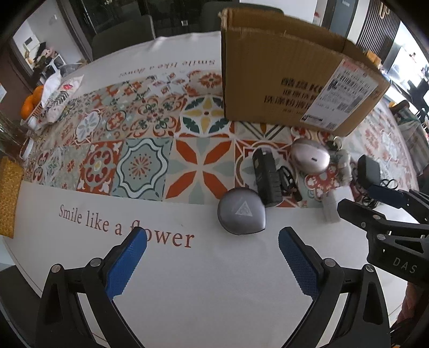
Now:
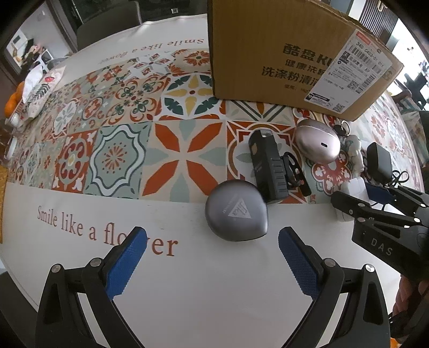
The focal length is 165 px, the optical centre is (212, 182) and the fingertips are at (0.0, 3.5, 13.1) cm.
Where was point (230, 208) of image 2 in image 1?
[237, 208]
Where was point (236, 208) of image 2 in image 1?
[241, 208]
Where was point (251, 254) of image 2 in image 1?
[253, 246]
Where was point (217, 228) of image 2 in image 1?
[226, 224]
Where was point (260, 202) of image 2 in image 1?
[260, 204]
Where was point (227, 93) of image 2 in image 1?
[235, 115]
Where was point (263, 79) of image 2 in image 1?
[265, 105]
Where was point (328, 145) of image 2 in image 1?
[317, 160]
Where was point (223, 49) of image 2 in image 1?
[234, 82]
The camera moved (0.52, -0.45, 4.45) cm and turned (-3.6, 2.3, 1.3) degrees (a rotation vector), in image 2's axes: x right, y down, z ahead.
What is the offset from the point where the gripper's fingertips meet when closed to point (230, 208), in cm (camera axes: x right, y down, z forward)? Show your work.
In image 1: (237, 208)
Lens distortion: small
Without the rotation = (237, 208) rotated by (3.6, -2.3, -1.3) degrees = (231, 197)
Disparity in y = 197 - 208 = -11 px
Pixels from centre = 197 - 182 = 15 px
Depth = (focal length * move down - pixels from centre * move ahead) / disparity = (165 * (-0.45) - 15 * 4.45) / (-11) = (-74.25 - 66.75) / (-11) = -141 / (-11) = 12.8 cm
Right of the camera = (x - centre x) * depth / focal length = (230 - 212) * 12.8 / 165 = 1.4 cm
Down from the camera = (y - centre y) * depth / focal length = (208 - 182) * 12.8 / 165 = 2.0 cm
From the fingertips = (right, down, depth) - fingertips = (1.4, 2.0, 12.8) - (0.0, 3.5, 13.1) = (1.4, -1.5, -0.3) cm
Between the fingers? maybe
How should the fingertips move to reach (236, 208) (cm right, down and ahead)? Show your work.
In image 1: (241, 208)
Lens distortion: small
Without the rotation = (241, 208) rotated by (3.6, -2.3, -1.3) degrees = (234, 197)
Disparity in y = 197 - 208 = -11 px
Pixels from centre = 197 - 182 = 15 px
Depth = (focal length * move down - pixels from centre * move ahead) / disparity = (165 * (-0.45) - 15 * 4.45) / (-11) = (-74.25 - 66.75) / (-11) = -141 / (-11) = 12.8 cm
Right of the camera = (x - centre x) * depth / focal length = (236 - 212) * 12.8 / 165 = 1.9 cm
Down from the camera = (y - centre y) * depth / focal length = (208 - 182) * 12.8 / 165 = 2.0 cm
From the fingertips = (right, down, depth) - fingertips = (1.9, 2.0, 12.8) - (0.0, 3.5, 13.1) = (1.9, -1.5, -0.3) cm
Between the fingers? maybe
